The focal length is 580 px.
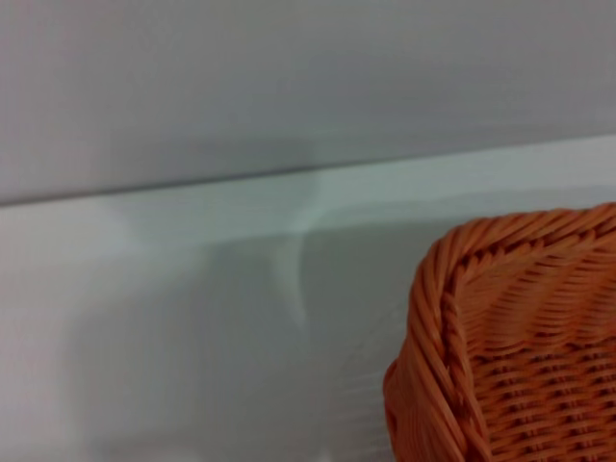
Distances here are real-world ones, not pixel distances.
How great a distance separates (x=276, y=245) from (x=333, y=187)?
5.0 centimetres

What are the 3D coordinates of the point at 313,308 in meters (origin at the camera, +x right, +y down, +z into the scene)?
(0.006, 0.040, 0.312)

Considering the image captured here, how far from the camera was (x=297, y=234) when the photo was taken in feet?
1.080

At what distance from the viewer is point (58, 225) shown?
33.0cm

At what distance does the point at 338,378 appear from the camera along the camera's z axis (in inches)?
11.74

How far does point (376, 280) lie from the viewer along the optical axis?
0.323 m

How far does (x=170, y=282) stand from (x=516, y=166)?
0.221 metres

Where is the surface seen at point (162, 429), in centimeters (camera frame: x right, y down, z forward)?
(-6.7, 9.5, 28.5)

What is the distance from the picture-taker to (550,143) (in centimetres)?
37.5

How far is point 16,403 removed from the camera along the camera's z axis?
29.4cm

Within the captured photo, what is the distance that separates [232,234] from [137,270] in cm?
5.5

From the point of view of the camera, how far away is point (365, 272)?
0.324m

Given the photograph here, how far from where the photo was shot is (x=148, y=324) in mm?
305

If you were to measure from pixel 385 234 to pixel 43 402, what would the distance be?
0.199m

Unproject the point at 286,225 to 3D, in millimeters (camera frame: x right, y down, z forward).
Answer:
(-9, -4, 330)

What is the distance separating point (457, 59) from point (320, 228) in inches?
4.53

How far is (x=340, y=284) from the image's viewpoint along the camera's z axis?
31.9 centimetres

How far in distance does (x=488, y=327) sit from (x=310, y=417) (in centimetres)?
10.0
